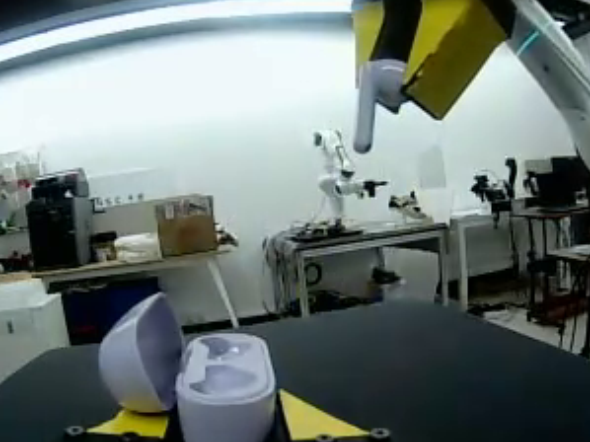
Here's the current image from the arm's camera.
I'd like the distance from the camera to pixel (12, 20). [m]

I'd estimate 2.475 metres.

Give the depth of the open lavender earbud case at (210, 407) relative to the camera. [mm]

Looks like 79 millimetres.

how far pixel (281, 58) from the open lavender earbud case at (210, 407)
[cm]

About 338.2 centimetres.

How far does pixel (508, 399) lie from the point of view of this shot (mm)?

Roughly 321 millimetres.

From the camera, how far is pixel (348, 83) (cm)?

It's about 324.4 centimetres away.

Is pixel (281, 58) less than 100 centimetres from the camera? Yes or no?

No

